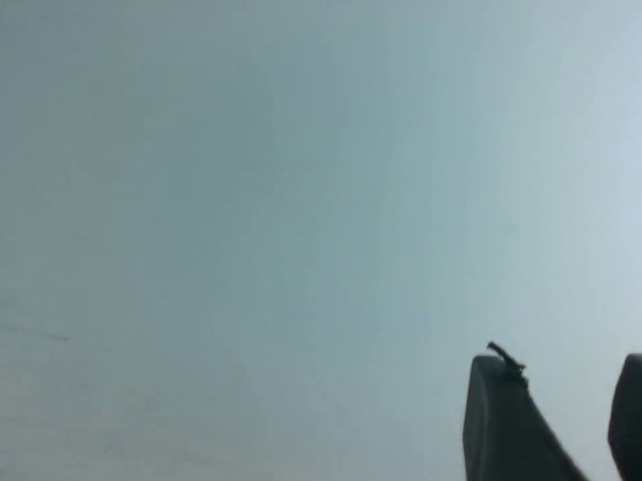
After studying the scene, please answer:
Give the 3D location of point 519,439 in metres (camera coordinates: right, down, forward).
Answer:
(0.027, 0.028, 0.083)

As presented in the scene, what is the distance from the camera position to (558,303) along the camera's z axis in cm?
43.9

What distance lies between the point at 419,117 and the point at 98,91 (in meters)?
0.22

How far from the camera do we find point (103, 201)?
1.332 feet

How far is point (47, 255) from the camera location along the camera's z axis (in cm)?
40.4

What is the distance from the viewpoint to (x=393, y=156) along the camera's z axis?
1.393 ft

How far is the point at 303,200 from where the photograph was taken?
1.378 feet

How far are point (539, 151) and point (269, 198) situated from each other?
0.20m

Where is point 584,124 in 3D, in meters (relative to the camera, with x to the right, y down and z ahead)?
(0.190, -0.084, 0.435)

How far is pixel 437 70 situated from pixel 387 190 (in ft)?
0.30

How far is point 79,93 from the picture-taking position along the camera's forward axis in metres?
0.40

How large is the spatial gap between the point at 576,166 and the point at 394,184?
0.13m

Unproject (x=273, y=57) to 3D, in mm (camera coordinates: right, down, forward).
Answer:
(-32, -124, 413)

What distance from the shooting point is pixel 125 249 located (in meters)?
0.41

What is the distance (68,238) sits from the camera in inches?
15.97

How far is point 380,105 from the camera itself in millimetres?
422

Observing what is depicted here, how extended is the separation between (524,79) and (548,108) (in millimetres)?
27

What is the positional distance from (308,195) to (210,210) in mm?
68
